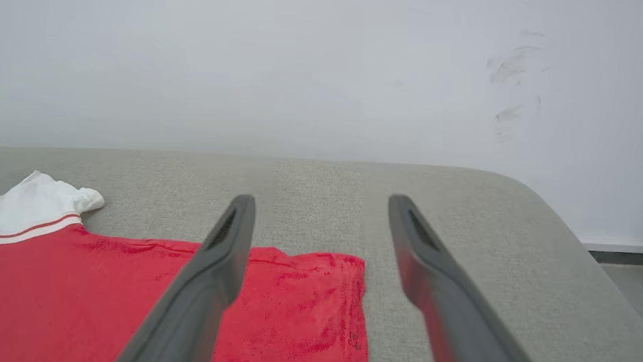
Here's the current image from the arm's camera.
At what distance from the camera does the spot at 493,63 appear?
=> approx. 59.0 centimeters
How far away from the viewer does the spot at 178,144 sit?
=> approx. 71.5 centimeters
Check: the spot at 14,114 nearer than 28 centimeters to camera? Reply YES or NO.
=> NO
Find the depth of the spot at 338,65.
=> approx. 60.8 centimeters
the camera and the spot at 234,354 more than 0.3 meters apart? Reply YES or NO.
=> NO
